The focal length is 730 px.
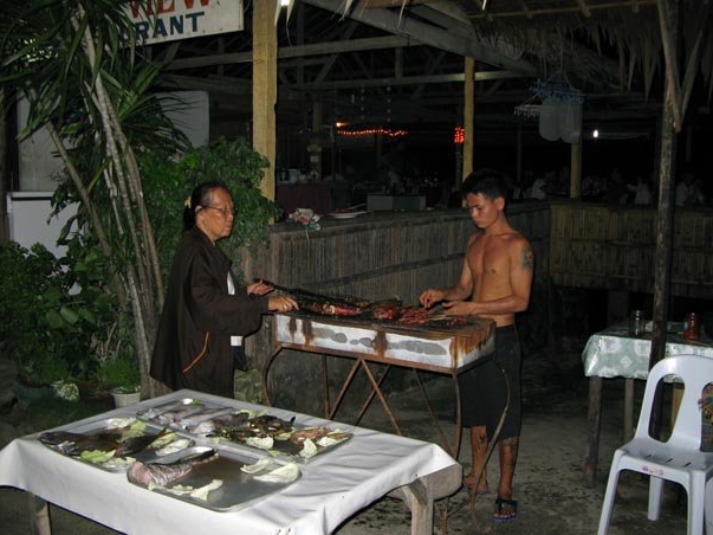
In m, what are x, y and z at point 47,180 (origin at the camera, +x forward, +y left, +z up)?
(8.30, 3.53, 0.99)

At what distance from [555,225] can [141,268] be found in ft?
24.2

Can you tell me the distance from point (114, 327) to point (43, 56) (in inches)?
89.7

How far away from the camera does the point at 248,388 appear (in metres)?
5.65

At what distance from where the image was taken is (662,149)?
4860 millimetres

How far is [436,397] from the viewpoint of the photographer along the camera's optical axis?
7.68 m

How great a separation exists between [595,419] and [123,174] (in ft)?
12.5

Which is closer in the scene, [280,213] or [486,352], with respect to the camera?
[486,352]

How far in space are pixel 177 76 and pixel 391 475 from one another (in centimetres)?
1060

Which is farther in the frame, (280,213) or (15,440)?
(280,213)

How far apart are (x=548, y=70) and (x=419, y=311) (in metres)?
6.42

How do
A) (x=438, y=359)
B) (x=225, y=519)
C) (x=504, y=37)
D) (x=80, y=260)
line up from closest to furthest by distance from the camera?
(x=225, y=519), (x=438, y=359), (x=80, y=260), (x=504, y=37)

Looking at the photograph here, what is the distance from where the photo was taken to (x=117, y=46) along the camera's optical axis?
470 centimetres

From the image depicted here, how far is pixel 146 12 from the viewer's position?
17.5 ft

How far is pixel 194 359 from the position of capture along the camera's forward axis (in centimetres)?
414

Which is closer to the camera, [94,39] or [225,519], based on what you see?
[225,519]

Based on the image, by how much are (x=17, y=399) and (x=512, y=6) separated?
5.30 m

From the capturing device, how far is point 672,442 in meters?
4.48

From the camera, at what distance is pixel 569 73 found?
10.1 meters

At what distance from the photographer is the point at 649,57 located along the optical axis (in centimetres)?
569

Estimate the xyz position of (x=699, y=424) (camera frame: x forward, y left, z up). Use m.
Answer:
(4.42, -2.08, -0.95)

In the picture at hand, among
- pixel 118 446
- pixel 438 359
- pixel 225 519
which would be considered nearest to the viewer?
pixel 225 519

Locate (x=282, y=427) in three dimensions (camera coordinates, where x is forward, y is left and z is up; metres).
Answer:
(3.21, 0.33, -0.71)
